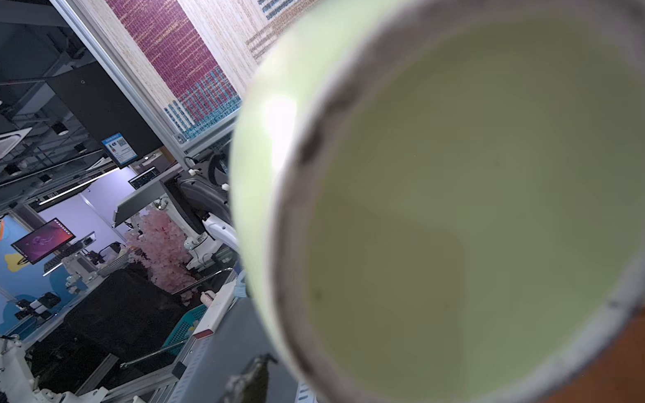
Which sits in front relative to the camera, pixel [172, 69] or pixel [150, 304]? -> Pixel [172, 69].
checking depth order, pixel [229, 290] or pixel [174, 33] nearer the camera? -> Pixel [174, 33].
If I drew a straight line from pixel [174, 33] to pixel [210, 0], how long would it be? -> Approximately 10.4cm.
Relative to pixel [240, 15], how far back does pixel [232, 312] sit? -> Approximately 20.9cm.
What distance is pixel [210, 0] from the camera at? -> Approximately 58.7cm.
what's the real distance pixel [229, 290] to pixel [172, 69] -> Approximately 57.0cm.
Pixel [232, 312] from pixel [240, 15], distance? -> Approximately 68.2cm.
